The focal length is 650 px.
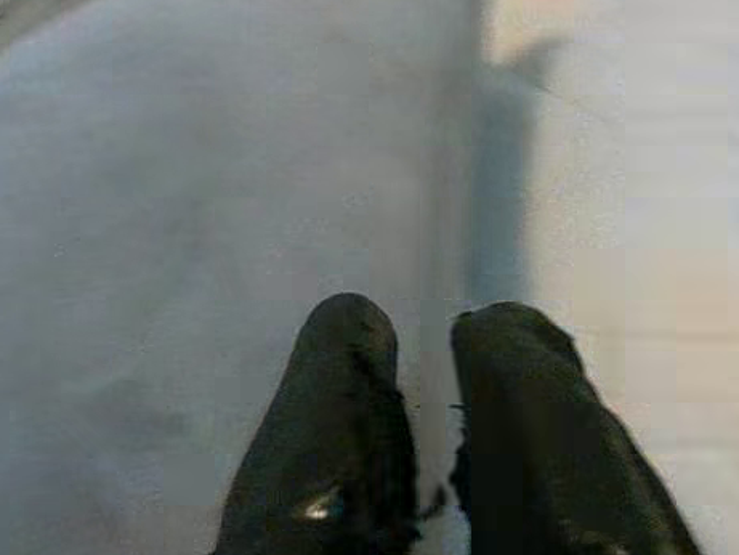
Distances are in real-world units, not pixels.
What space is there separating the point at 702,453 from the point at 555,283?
8.2cm

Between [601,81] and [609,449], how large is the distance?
289mm

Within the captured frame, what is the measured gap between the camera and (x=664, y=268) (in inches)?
9.11

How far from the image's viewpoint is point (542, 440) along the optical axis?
0.066 m

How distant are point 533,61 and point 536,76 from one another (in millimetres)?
15

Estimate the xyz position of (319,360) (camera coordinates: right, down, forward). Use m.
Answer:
(-0.006, 0.010, 0.079)

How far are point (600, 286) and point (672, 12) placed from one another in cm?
17.5

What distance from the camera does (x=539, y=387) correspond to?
72 mm

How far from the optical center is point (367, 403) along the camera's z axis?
2.78 inches

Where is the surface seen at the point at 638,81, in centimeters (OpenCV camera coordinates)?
(12.6, -9.2, 30.4)

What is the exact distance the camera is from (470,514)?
0.076m

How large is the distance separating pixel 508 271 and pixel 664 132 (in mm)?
91

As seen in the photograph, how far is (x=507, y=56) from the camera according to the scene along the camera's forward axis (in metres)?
0.367

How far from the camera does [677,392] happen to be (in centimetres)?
20.1

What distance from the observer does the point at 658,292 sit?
0.743 feet

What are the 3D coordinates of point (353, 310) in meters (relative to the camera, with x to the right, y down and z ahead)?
(-0.002, 0.005, 0.092)

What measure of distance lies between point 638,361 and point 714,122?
0.116 m

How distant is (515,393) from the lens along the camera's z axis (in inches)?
2.83
